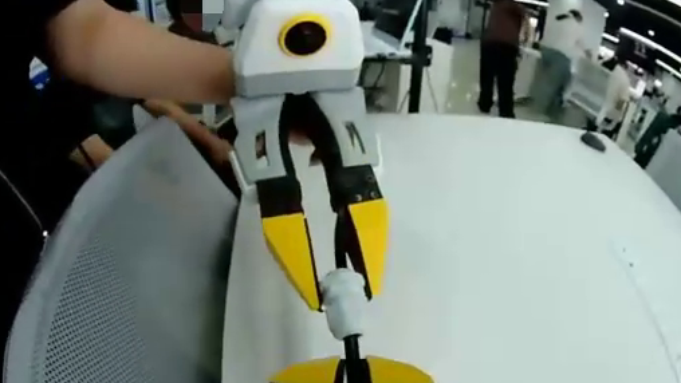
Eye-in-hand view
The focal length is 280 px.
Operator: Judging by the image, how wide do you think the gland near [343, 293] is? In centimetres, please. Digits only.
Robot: 2.1
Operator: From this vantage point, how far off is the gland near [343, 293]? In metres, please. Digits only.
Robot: 0.123
